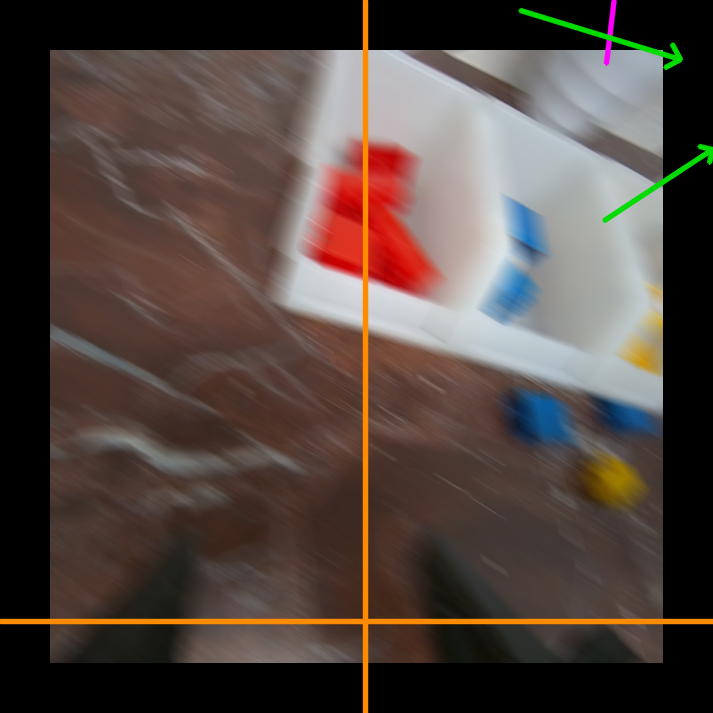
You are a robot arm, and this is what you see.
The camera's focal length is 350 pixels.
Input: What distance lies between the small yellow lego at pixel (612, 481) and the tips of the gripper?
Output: 282 mm
